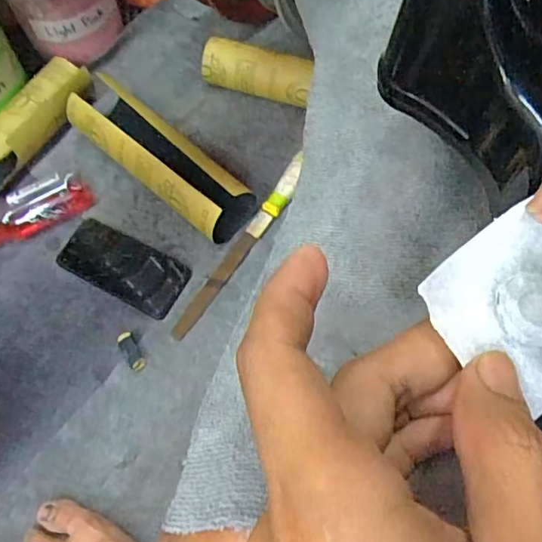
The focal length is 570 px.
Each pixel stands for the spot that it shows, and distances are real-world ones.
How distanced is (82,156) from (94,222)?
115 millimetres

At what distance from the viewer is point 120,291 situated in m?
0.72

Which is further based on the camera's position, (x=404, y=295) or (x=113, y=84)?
(x=113, y=84)

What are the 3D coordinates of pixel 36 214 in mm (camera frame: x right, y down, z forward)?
(-299, -73, 719)

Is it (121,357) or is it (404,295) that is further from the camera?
(121,357)

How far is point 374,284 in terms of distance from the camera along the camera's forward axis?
0.893 ft

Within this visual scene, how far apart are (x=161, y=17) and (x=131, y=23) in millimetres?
49

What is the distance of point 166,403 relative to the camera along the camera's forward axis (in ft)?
2.17

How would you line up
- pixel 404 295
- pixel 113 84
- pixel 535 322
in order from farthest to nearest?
pixel 113 84 → pixel 404 295 → pixel 535 322

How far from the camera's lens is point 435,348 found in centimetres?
16.5

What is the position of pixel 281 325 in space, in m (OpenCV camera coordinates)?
(0.003, 0.014, 0.142)

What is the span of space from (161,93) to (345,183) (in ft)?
2.04

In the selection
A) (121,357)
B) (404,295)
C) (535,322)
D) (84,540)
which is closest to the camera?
(535,322)

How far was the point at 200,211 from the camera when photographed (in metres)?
0.67

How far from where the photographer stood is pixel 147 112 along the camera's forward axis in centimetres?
74.9

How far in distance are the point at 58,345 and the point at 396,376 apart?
0.61 metres

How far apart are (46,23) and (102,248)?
12.76 inches

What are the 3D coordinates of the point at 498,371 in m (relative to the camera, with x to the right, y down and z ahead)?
(0.060, 0.027, 0.150)

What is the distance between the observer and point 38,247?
0.74 metres

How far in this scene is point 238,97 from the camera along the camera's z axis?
82.7cm

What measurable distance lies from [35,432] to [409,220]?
54.8 centimetres

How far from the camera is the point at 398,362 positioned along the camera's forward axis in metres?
0.16

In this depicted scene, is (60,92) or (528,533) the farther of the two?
(60,92)
